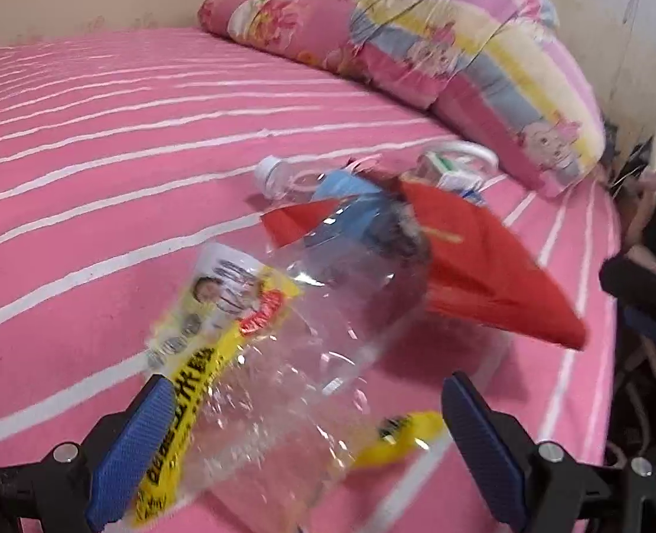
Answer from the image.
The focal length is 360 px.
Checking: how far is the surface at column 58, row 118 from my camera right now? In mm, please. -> approximately 312 mm
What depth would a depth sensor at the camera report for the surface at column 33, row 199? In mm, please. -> approximately 208 mm
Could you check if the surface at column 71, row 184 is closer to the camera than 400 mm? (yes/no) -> yes
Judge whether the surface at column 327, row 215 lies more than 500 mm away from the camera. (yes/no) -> no
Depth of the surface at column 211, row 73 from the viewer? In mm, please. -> approximately 551 mm
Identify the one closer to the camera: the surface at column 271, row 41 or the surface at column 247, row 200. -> the surface at column 247, row 200
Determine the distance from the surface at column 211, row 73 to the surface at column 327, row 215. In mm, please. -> approximately 505 mm
